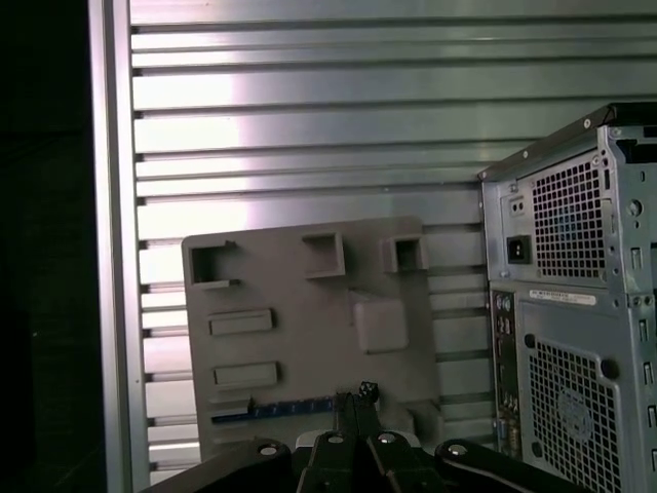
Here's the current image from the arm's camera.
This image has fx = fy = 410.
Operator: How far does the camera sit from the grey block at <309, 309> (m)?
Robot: roughly 0.363 m
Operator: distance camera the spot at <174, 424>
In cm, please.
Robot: roughly 35.9 cm
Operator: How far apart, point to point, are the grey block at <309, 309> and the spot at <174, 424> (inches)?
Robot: roughly 6.2 in
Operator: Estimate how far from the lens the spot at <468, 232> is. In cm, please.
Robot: roughly 38.1 cm
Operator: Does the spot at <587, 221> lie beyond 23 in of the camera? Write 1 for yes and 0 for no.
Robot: 0
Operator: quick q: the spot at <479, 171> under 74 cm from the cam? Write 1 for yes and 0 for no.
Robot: 1
